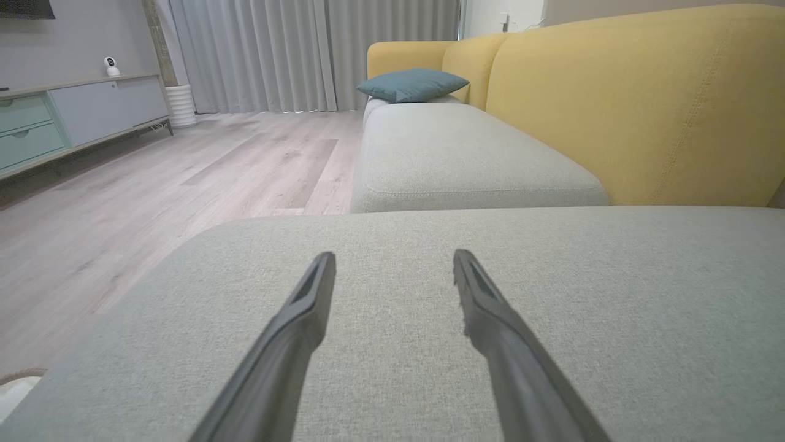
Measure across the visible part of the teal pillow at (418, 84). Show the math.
Actual size ≈ 61.9 cm
Edge pixels: (359, 90), (467, 80)
Apparent size = √((467 − 359)² + (90 − 80)²) = 108 px
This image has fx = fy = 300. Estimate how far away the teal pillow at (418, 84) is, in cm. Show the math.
Depth = focal length × actual size / apparent size = 300 × 61.9 / 108 = 171.9 cm
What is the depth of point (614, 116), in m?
0.663
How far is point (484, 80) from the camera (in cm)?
152.8
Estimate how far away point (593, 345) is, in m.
0.226
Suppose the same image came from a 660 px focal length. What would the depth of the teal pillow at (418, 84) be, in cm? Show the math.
Depth = focal length × actual size / apparent size = 660 × 61.9 / 108 = 378.3 cm
